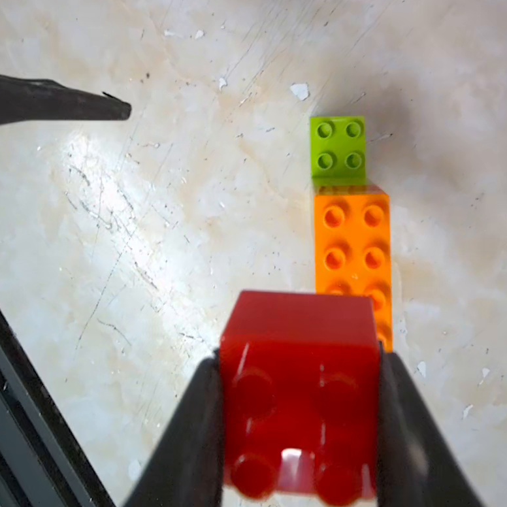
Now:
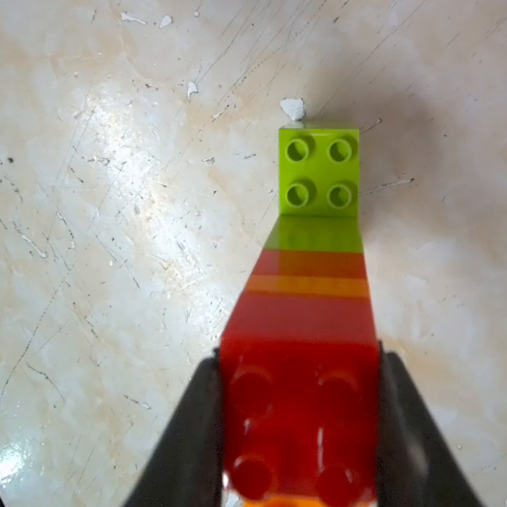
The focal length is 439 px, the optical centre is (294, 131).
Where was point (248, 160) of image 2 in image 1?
[269, 132]
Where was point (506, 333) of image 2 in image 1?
[469, 240]
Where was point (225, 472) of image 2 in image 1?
on the gripper
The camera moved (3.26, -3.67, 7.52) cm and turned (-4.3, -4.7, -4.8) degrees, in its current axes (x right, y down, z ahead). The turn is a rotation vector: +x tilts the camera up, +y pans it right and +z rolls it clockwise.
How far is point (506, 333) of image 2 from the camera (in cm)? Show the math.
Same point in image 1: (469, 240)
Lens distortion: small, but non-square pixels can throw off triangulation
Depth by eye ≈ 22.2 cm
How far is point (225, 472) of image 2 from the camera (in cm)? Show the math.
Same point in image 1: it moves with the camera, so can't triangulate
Depth by eye ≈ 8.7 cm
